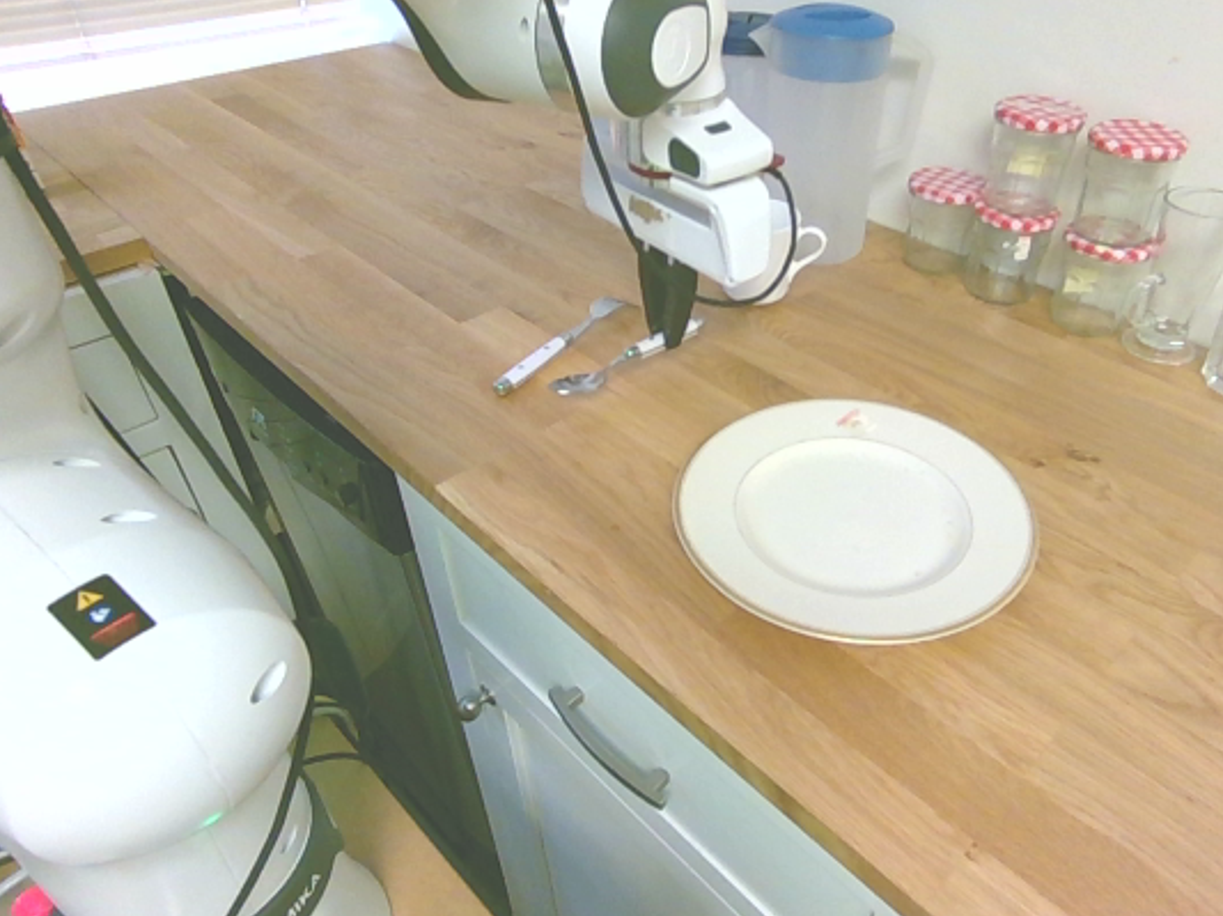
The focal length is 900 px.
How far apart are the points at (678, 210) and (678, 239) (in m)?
0.02
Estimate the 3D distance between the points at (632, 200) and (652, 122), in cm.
9.6
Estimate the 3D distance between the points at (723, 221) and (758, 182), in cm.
4.3
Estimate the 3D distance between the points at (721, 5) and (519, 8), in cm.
14.9
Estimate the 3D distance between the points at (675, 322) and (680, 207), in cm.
11.3
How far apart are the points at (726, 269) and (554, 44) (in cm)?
20.0
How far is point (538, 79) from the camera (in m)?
0.56
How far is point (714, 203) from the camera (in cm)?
64.1
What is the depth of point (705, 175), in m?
0.63
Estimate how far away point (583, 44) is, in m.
0.53
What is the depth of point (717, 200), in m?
0.64
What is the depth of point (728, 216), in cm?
64.1
